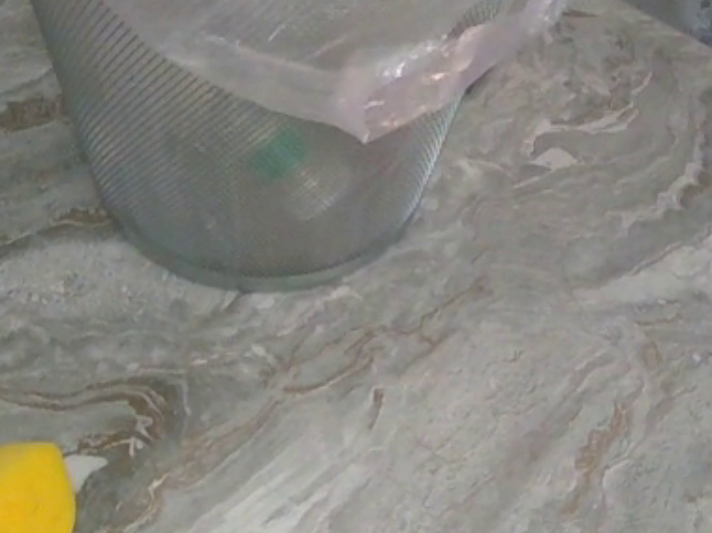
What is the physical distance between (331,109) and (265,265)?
146 mm

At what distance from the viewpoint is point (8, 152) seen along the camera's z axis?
470 mm

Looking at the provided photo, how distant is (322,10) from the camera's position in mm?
240

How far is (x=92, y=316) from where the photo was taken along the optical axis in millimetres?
417

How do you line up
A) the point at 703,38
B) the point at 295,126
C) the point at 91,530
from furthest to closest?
the point at 703,38, the point at 91,530, the point at 295,126

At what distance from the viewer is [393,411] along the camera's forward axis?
407mm

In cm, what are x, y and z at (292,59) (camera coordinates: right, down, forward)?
(-2.2, -7.4, 25.9)

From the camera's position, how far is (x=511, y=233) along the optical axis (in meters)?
0.484

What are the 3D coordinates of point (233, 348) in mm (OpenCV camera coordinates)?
(-66, 44, 416)

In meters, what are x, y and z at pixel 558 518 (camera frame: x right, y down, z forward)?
(0.106, 0.131, 0.384)

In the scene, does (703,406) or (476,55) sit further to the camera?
(703,406)

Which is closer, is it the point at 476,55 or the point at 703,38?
the point at 476,55

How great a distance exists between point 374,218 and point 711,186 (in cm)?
28.9

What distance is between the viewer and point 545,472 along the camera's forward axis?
1.303ft

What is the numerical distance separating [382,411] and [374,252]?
97 mm

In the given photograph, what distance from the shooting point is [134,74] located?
0.999ft

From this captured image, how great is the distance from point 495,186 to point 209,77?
0.918ft

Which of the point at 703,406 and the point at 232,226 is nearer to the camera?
the point at 232,226

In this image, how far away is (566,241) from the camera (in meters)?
0.486

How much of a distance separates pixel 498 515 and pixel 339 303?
146 millimetres

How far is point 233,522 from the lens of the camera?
0.367m

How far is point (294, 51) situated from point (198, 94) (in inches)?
2.40

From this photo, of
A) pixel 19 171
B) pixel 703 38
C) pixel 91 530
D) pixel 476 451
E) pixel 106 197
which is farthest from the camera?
pixel 703 38
